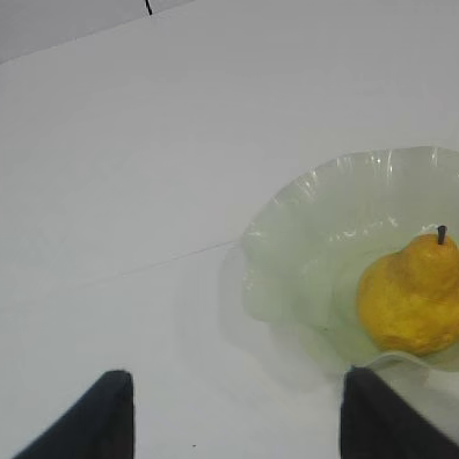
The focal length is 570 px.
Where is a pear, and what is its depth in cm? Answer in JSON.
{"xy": [416, 296], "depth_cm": 35.1}
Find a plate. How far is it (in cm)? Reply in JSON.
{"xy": [318, 232], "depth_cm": 47.1}
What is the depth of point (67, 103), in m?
0.796
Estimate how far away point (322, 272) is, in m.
0.460
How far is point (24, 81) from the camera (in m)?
0.886
